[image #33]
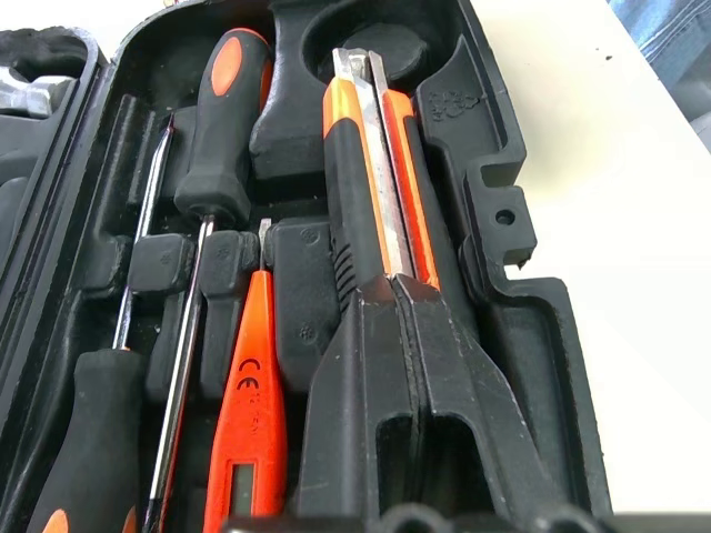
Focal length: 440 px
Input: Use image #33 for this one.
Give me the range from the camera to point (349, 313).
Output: Around 81 mm.
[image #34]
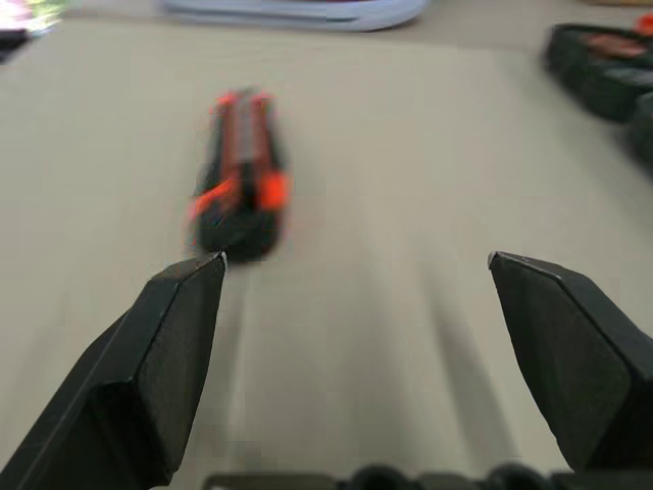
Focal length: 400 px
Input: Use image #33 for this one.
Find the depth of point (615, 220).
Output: 131 mm or so.
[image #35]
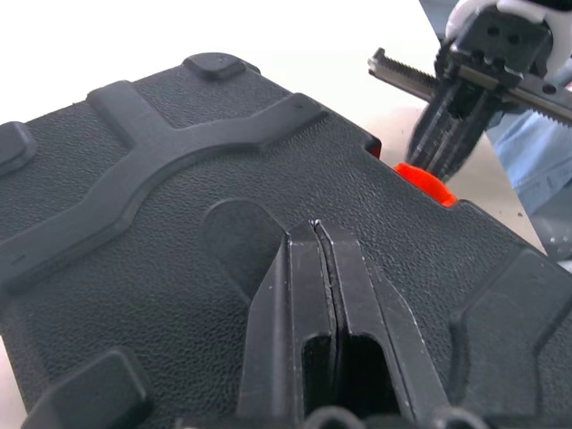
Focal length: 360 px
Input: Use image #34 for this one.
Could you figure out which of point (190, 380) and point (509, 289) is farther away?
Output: Point (509, 289) is farther.
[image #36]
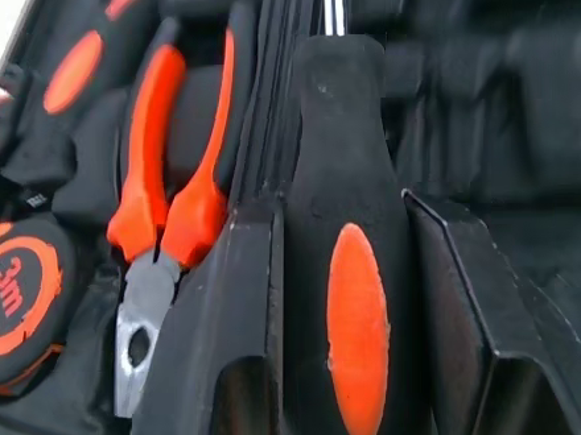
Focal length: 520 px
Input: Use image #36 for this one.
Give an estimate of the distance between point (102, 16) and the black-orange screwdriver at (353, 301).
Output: The distance is about 198 mm.
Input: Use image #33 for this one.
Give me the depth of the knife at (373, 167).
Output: Maybe 116 mm.
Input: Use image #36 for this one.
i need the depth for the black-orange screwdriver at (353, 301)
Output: I'd say 74 mm.
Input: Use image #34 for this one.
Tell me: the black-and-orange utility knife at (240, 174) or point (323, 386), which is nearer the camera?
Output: I'd say point (323, 386).
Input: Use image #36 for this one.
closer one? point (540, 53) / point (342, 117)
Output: point (342, 117)
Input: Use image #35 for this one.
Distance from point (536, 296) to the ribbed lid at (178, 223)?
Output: The distance is about 102 mm.
